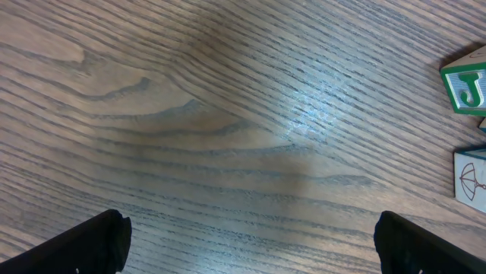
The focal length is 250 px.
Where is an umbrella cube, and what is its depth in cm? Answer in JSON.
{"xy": [473, 175], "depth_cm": 13.8}
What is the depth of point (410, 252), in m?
0.074
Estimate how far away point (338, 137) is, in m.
0.148
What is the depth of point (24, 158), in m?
0.149
